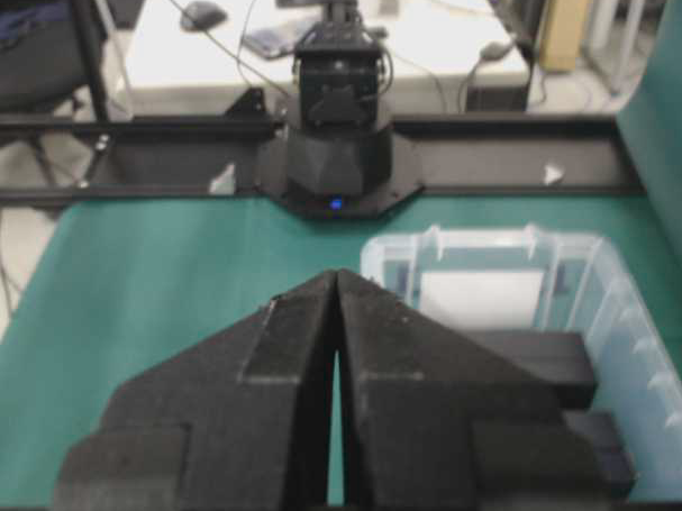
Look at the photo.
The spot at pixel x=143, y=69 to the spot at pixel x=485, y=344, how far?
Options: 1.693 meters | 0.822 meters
0.822 meters
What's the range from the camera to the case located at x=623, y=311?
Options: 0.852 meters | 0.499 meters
0.499 meters
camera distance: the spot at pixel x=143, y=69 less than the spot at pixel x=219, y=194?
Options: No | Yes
No
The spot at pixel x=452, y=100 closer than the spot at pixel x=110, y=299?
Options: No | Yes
No
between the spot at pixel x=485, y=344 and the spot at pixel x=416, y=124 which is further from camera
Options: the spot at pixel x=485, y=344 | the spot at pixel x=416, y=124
the spot at pixel x=416, y=124
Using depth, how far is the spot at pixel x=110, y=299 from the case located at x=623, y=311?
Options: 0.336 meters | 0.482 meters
0.482 meters
